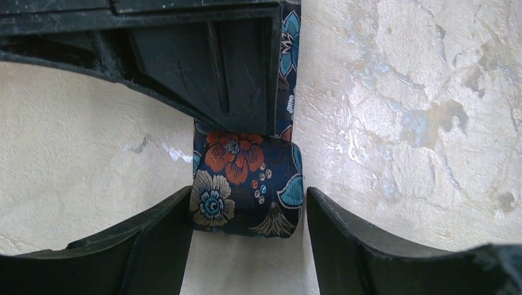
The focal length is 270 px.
Quick one: fingertip distance to the fabric located at 247,196? Report lengths in millimetres.
=> ~37 millimetres
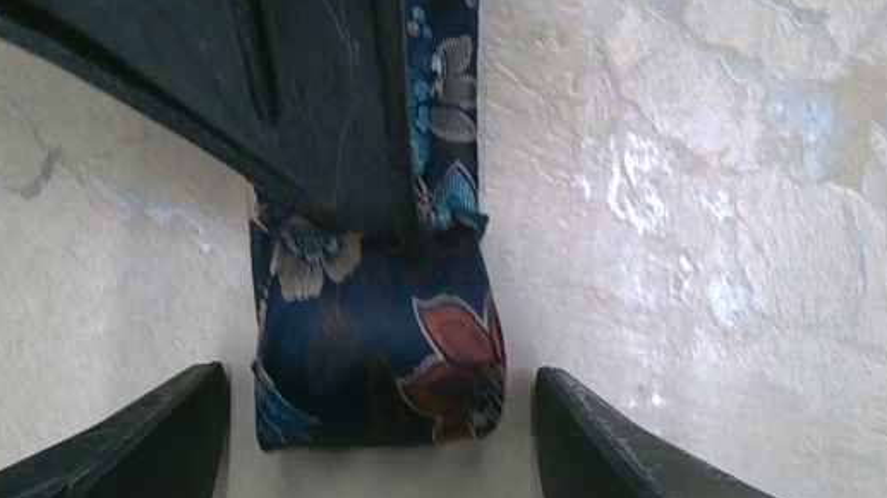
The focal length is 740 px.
Quick one: fingertip distance to the fabric located at 381,347? Report lengths in millimetres.
=> ~19 millimetres
